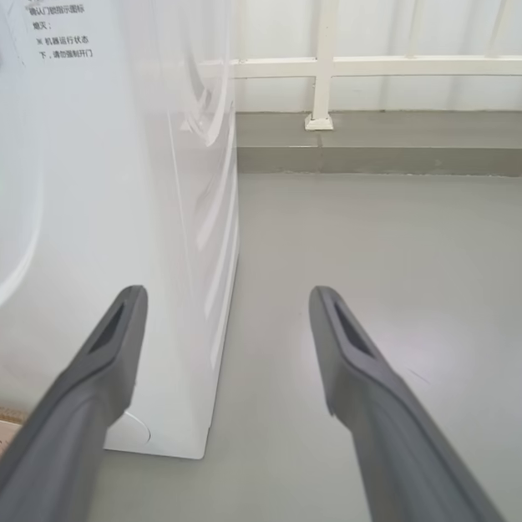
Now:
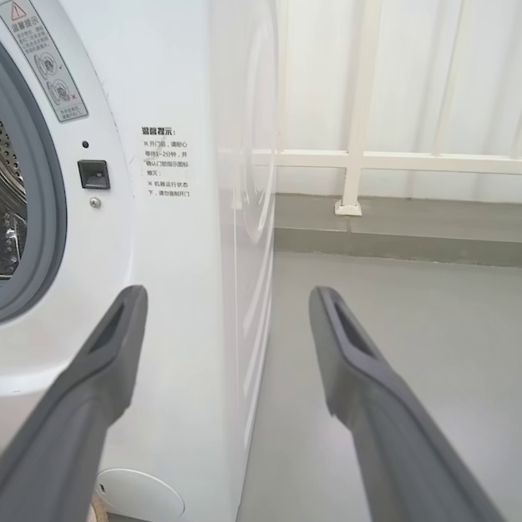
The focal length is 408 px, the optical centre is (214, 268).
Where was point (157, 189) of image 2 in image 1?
[50, 49]
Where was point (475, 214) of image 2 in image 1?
[450, 122]
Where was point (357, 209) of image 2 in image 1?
[329, 122]
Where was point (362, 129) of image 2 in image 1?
[330, 30]
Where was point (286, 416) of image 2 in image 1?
[256, 337]
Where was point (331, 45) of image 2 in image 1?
out of view
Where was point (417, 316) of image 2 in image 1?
[390, 230]
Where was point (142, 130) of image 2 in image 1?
out of view
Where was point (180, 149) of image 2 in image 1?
out of view
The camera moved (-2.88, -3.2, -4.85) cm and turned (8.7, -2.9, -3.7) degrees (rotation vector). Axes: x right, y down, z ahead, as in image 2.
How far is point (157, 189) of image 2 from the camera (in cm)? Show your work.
Same point in image 1: (50, 49)
Lens distortion: small
Corrected for the turn = (50, 49) rotated by (-8.7, 2.9, 3.7) degrees = (95, 118)
Disparity in y = 118 - 189 = -71 px
Pixels from centre = 118 - 268 = -150 px
Depth = (focal length * move down - pixels from centre * move ahead) / disparity = (408 * (-3.2) - (-150) * (-4.85)) / (-71) = (-1305.6 - 727.5) / (-71) = -2033.1 / (-71) = 28.6 cm
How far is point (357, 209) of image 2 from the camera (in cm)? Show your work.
Same point in image 1: (329, 122)
Lens distortion: small
Corrected for the turn = (329, 122) rotated by (-8.7, 2.9, 3.7) degrees = (354, 195)
Disparity in y = 195 - 209 = -14 px
Pixels from centre = 195 - 268 = -73 px
Depth = (focal length * move down - pixels from centre * move ahead) / disparity = (408 * (-3.2) - (-73) * (-4.85)) / (-14) = (-1305.6 - 354.05) / (-14) = -1659.65 / (-14) = 118.5 cm
